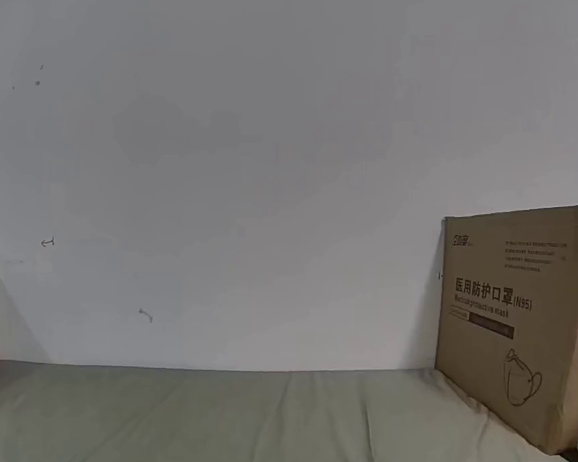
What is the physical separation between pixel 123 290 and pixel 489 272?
1035 mm

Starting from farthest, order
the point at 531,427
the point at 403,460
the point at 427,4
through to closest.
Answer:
the point at 427,4 → the point at 531,427 → the point at 403,460

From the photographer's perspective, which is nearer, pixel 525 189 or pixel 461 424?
pixel 461 424

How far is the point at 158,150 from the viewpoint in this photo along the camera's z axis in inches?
42.98

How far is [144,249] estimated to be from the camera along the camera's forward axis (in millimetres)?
1080

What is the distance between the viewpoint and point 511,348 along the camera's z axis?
766 mm

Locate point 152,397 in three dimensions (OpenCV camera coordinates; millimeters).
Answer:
(-337, 398, 830)

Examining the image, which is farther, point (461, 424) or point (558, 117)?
point (558, 117)

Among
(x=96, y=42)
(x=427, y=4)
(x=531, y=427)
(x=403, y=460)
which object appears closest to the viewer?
(x=403, y=460)

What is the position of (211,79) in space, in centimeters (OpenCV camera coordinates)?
(-23.1, -46.9, 111.1)

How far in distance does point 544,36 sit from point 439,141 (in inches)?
29.49

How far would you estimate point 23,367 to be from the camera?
94.7 centimetres

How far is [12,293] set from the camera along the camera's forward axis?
1026 millimetres

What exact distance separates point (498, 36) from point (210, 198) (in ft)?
3.96

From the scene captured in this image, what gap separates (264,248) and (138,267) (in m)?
0.38

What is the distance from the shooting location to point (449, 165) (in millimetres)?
1178

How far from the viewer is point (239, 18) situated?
44.17 inches

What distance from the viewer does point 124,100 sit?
42.65 inches

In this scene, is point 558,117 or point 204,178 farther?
point 558,117

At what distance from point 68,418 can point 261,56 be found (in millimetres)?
1115

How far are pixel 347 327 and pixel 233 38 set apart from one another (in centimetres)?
97.1

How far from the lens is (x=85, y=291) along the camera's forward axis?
1.06 m

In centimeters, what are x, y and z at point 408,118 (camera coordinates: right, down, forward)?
(37.7, -37.0, 116.7)
